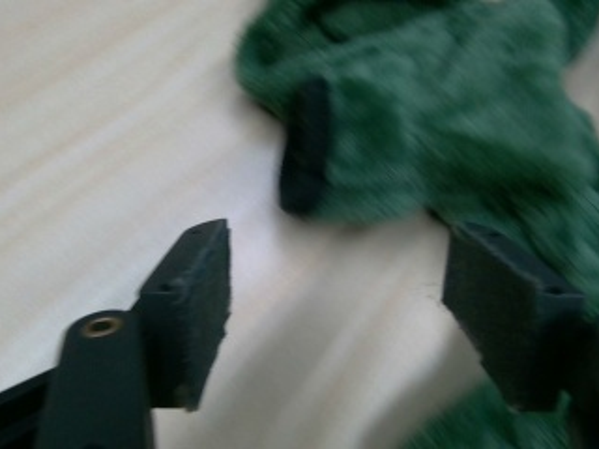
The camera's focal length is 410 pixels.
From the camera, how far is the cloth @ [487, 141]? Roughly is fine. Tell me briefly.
Close to 15 cm.
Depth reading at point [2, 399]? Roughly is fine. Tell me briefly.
About 6 cm from the camera.
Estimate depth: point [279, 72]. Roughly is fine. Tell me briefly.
Looks like 18 cm.
